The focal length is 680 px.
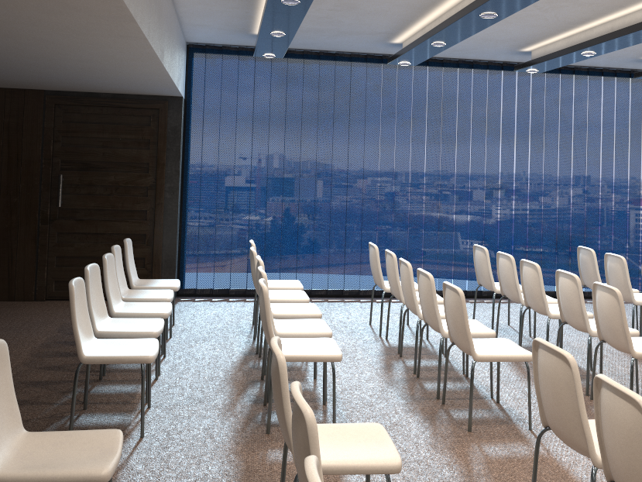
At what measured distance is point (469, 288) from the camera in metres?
9.03

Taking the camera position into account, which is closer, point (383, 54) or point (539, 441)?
point (539, 441)

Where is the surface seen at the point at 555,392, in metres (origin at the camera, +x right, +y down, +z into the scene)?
(1.03, 0.65, 3.08)

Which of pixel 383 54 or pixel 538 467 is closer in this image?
pixel 538 467

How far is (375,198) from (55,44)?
4894mm

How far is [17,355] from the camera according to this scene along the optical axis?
5.90 m

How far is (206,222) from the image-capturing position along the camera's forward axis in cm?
847

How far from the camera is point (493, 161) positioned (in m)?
8.92

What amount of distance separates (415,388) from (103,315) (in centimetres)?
240

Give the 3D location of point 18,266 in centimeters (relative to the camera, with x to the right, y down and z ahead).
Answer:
(-349, 28, 799)

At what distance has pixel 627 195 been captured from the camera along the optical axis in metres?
9.24

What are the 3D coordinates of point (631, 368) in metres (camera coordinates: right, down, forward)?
(2.09, 0.85, 4.71)

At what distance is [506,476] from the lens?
391 cm

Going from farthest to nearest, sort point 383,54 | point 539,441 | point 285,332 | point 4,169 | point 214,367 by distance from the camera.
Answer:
point 383,54, point 4,169, point 214,367, point 285,332, point 539,441

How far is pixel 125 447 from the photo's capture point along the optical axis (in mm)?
4130

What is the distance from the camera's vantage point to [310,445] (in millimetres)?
2193

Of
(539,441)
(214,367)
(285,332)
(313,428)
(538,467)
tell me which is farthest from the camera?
(214,367)

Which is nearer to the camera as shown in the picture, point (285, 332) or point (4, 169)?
point (285, 332)

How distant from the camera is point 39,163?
7898mm

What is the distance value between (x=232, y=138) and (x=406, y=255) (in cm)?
270

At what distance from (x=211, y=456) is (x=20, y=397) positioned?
1695 mm

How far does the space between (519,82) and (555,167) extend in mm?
1250

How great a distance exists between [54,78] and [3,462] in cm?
486
